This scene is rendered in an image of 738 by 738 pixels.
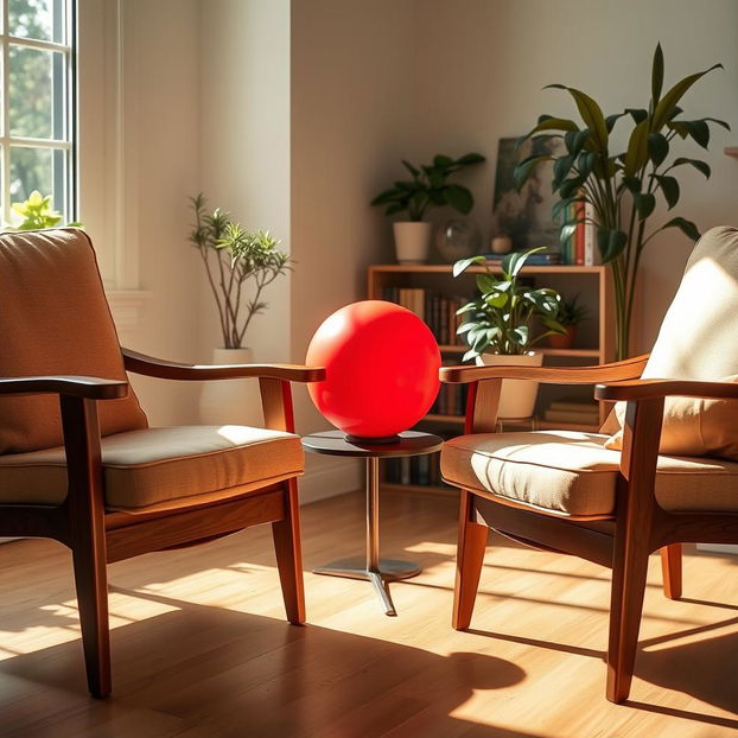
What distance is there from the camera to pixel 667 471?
228 cm

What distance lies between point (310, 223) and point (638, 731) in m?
2.64

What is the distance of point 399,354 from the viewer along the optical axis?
2945 mm

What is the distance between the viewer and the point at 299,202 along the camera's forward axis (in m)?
4.28

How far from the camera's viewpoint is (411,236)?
183 inches

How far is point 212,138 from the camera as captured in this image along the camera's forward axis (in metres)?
4.40

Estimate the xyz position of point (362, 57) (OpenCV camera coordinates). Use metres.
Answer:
(-0.03, -1.26, 4.59)

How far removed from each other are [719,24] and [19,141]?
2.59 m

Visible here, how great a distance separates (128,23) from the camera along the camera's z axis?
159 inches

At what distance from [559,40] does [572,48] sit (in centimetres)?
6

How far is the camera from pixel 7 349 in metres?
2.56

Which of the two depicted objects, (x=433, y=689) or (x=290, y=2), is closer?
(x=433, y=689)

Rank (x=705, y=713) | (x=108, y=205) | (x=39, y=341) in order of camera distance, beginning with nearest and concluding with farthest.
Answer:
(x=705, y=713), (x=39, y=341), (x=108, y=205)

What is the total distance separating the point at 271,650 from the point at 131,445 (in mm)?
565

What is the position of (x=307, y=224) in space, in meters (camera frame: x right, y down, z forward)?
(-0.23, -0.55, 4.33)

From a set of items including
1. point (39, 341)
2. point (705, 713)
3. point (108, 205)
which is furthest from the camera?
point (108, 205)

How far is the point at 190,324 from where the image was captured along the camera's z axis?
4419mm

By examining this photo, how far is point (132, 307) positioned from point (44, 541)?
915 mm

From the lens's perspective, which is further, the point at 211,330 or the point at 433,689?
the point at 211,330

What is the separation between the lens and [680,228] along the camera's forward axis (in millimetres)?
4130

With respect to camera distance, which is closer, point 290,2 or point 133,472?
point 133,472

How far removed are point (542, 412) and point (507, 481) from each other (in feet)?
7.58

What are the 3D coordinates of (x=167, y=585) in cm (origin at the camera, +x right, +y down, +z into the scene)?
(-56, 60, 316)
